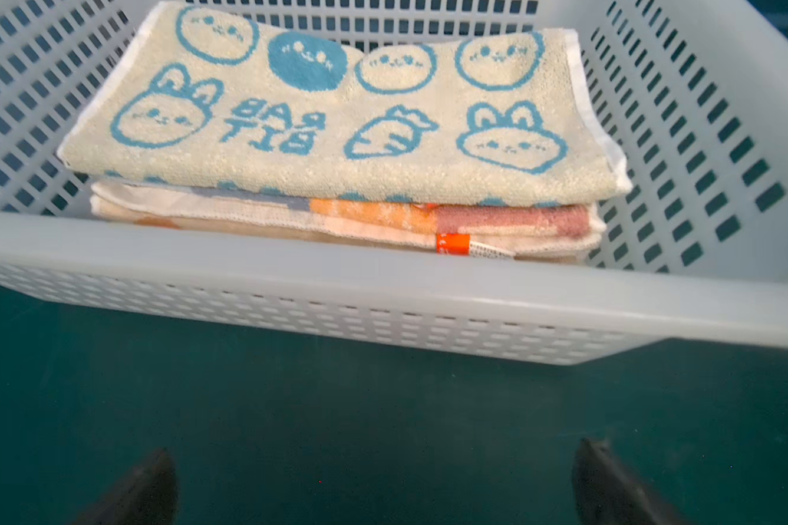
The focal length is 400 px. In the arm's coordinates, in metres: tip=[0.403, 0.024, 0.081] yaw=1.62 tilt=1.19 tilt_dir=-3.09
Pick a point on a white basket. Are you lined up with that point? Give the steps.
White basket: pixel (363, 270)
Spot straight below the gripper: (374, 489)
Error right in the image: about 0.000 m
Error up in the image: about 0.032 m
Image right, in the arm's axes = (cos(yaw), sin(yaw)) = (cos(1.62), sin(1.62)) = (-0.049, 0.999)
Image up, in the arm's axes = (-sin(yaw), cos(yaw)) = (-0.999, -0.049)
Move = error right * image right + error up * image up = 0.000 * (-0.049, 0.999) + 0.032 * (-0.999, -0.049) = (-0.032, -0.002) m
Goal = tip + move = (0.403, 0.024) + (-0.032, -0.002) = (0.371, 0.022) m
Distance to move = sqrt((-0.032)^2 + (-0.002)^2) = 0.032 m
Lined up (within 0.02 m)? 0.032 >= 0.02, so no
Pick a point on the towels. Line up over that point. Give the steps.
Towels: pixel (339, 117)
Spot straight below the gripper: (374, 489)
Error right in the image: about -0.015 m
Error up in the image: about 0.147 m
Image right, in the arm's axes = (cos(yaw), sin(yaw)) = (cos(1.62), sin(1.62)) = (-0.049, 0.999)
Image up, in the arm's axes = (-sin(yaw), cos(yaw)) = (-0.999, -0.049)
Move = error right * image right + error up * image up = -0.015 * (-0.049, 0.999) + 0.147 * (-0.999, -0.049) = (-0.146, -0.022) m
Goal = tip + move = (0.403, 0.024) + (-0.146, -0.022) = (0.257, 0.002) m
Distance to move = sqrt((-0.146)^2 + (-0.022)^2) = 0.148 m
Lined up to begin with (within 0.02 m)? 0.148 >= 0.02, so no
